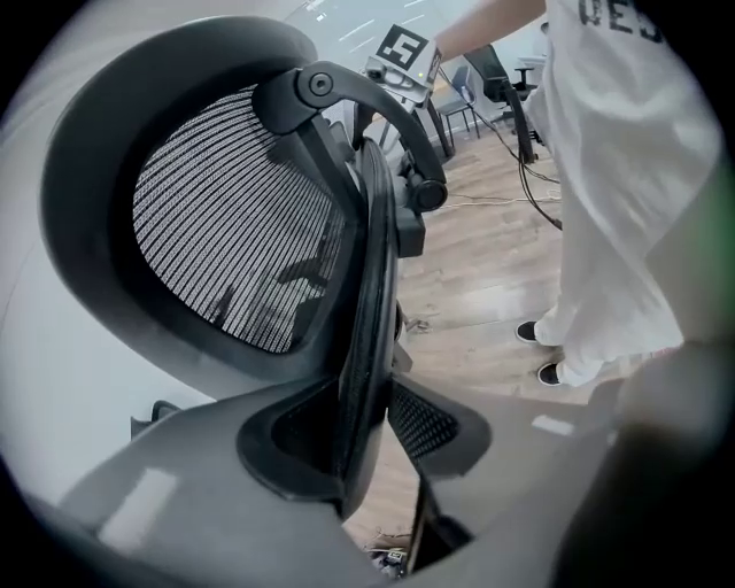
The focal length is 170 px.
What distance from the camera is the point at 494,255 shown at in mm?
884

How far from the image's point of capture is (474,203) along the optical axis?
1.104 meters

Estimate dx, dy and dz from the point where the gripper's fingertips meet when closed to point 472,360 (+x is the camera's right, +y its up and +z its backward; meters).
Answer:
(0.521, -0.295, -0.631)

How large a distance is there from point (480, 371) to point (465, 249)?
0.729 m

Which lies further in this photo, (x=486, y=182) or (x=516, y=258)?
(x=486, y=182)

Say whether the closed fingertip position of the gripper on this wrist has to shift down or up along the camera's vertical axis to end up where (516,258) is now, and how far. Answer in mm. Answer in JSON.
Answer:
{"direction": "up", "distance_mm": 230}

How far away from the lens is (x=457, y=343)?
0.817 metres

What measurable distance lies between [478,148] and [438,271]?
158.9 centimetres

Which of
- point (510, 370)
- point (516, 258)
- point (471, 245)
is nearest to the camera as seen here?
point (510, 370)

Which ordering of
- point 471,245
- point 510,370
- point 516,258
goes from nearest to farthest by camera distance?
point 510,370, point 516,258, point 471,245

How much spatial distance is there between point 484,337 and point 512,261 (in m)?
0.472

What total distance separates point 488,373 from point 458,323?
0.299 meters

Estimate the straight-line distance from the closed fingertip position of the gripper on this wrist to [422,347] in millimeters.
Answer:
906

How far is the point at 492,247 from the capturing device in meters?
0.911

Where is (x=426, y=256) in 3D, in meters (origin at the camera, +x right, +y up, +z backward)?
(0.428, 0.233, -1.161)

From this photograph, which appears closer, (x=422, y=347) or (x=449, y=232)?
(x=422, y=347)

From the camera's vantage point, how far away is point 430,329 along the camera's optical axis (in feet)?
3.073

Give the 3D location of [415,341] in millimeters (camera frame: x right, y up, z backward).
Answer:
(287, -300, -955)

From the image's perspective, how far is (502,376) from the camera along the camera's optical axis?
24.71 inches

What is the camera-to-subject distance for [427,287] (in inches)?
41.67

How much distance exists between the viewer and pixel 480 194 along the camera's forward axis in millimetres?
1106

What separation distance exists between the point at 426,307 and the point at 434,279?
0.190 metres

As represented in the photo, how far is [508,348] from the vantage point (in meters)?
0.666

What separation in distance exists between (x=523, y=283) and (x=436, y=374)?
26.50 inches

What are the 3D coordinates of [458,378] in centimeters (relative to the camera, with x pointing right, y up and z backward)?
(45.9, -43.7, -73.6)

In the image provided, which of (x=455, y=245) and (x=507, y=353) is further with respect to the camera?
(x=455, y=245)
